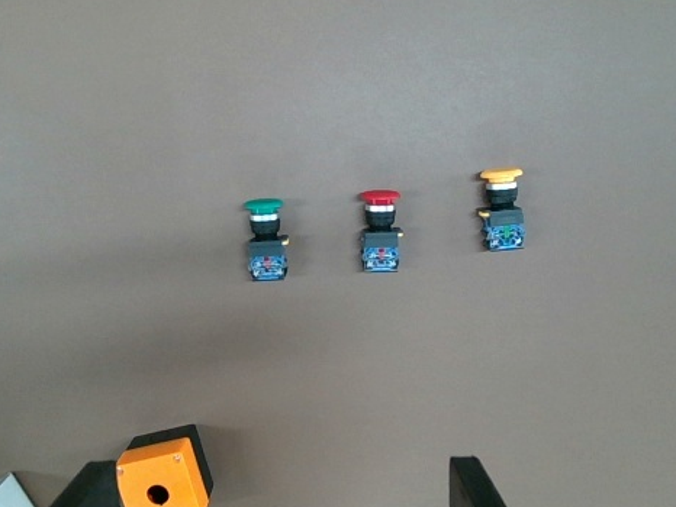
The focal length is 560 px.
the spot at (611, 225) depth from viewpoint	22.5 inches
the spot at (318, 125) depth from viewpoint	21.6 inches
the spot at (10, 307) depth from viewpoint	22.2 inches
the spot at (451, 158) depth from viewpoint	21.9 inches
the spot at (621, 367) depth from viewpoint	23.5 inches
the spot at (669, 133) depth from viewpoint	22.0 inches
